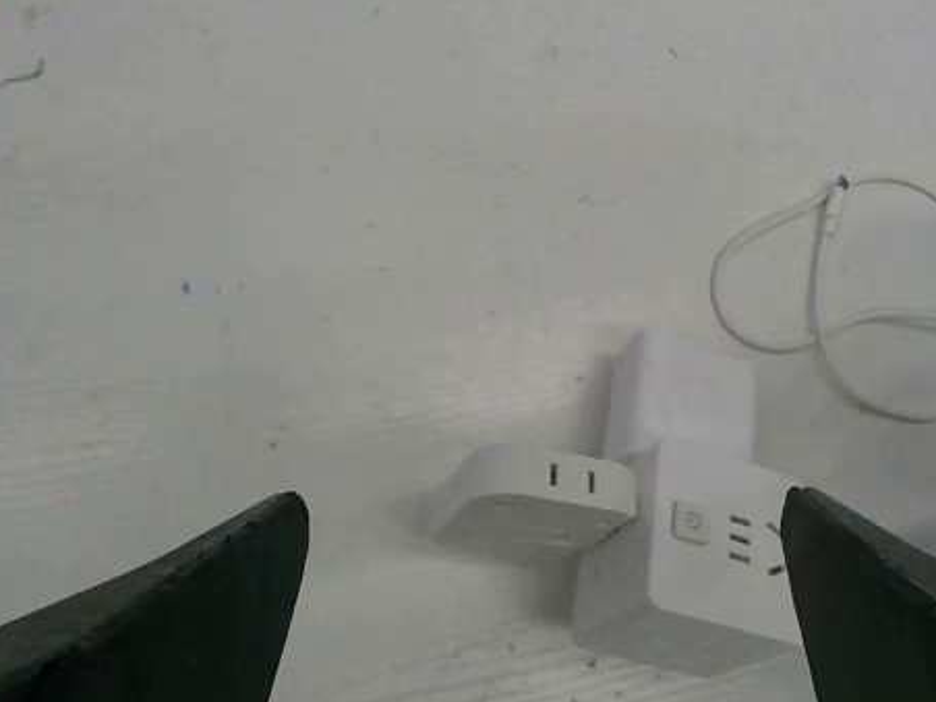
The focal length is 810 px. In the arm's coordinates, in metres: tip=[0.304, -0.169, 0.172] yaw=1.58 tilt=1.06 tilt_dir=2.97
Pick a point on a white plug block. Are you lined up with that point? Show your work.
White plug block: pixel (686, 593)
Where the gripper would land if it went straight down: (438, 510)
Error right in the image: about 0.068 m
Error up in the image: about -0.024 m
Image right, in the arm's axes = (cos(yaw), sin(yaw)) = (cos(1.58), sin(1.58)) = (-0.009, 1.000)
Image up, in the arm's axes = (-sin(yaw), cos(yaw)) = (-1.000, -0.009)
Move = error right * image right + error up * image up = 0.068 * (-0.009, 1.000) + (-0.024) * (-1.000, -0.009) = (0.023, 0.068) m
New position = tip + move = (0.304, -0.169) + (0.023, 0.068) = (0.327, -0.101) m
Length of the move = sqrt(0.023^2 + 0.068^2) = 0.072 m
Lined up (within 0.02 m)? 0.072 >= 0.02, so no
